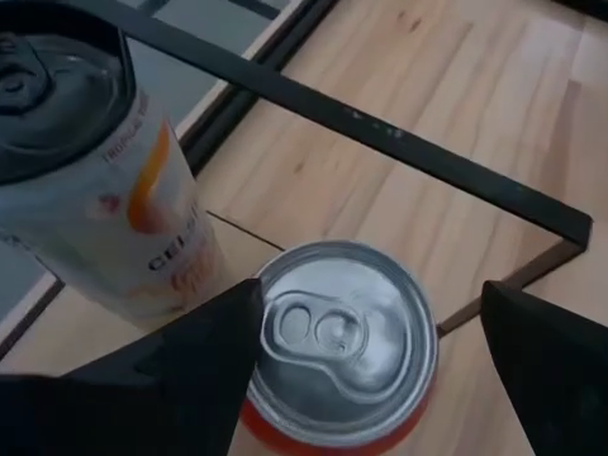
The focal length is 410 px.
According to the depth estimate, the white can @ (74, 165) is ninety-three millimetres from the camera.
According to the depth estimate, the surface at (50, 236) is one hundred four millimetres from the camera.
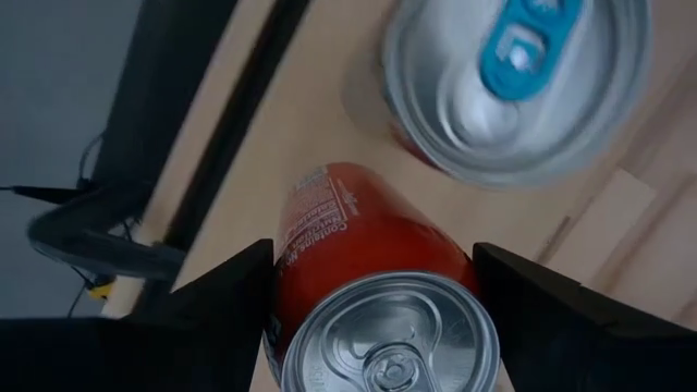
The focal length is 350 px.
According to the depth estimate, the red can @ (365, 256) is seventy-nine millimetres from the camera.
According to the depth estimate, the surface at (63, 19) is nine hundred thirty-seven millimetres from the camera.
